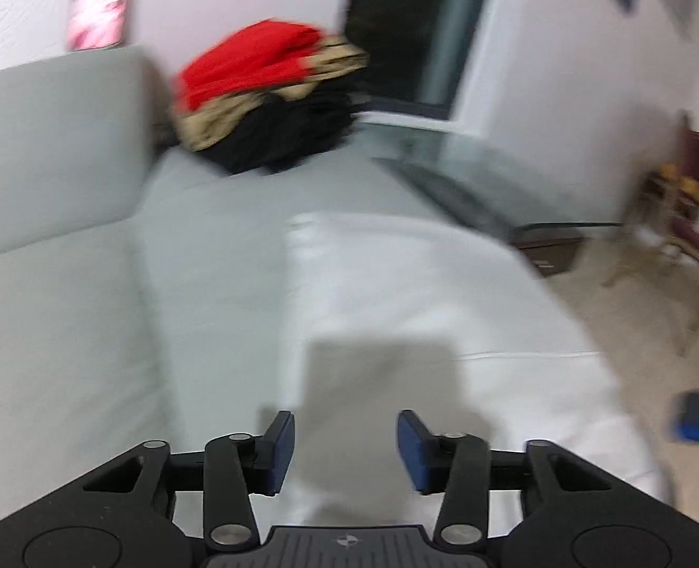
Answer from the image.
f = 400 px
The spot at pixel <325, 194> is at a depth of 0.359 meters.
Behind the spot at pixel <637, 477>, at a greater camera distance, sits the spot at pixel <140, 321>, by 0.144 meters.
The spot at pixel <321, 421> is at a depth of 0.200 meters.
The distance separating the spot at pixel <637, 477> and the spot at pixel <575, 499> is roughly 0.169 meters.
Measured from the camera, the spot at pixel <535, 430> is 0.186 meters away.
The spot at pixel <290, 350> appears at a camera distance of 0.234 meters.
